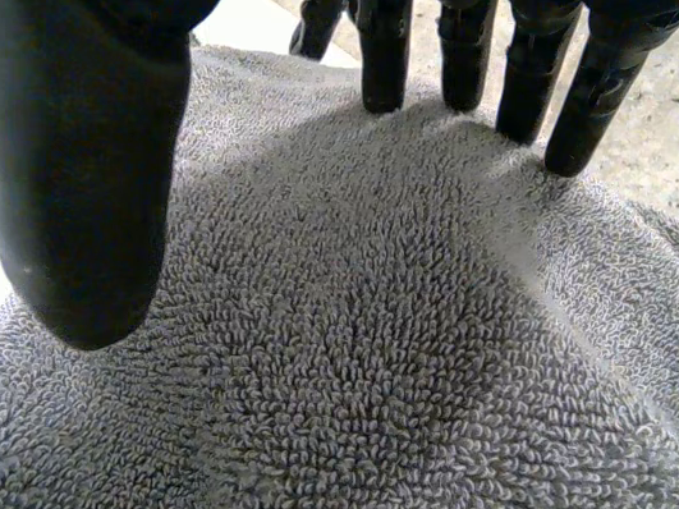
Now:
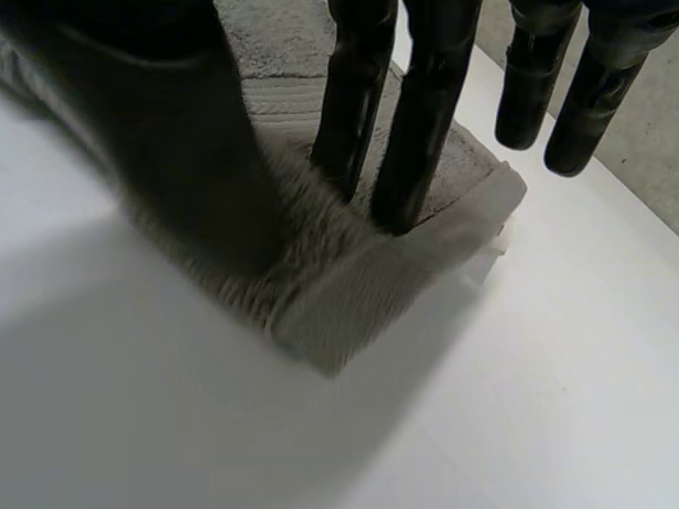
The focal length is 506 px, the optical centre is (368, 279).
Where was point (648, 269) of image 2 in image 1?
out of view
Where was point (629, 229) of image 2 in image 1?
out of view
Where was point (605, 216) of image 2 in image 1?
out of view
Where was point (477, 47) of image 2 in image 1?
[608, 242]
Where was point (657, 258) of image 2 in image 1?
out of view
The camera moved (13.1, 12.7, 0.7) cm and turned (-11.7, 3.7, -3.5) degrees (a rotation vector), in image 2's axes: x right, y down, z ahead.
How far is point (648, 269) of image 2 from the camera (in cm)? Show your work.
Match in image 1: out of view, so can't triangulate
Estimated depth ≈ 47.3 cm
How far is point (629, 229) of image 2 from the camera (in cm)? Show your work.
Match in image 1: out of view, so can't triangulate
Estimated depth ≈ 50.6 cm
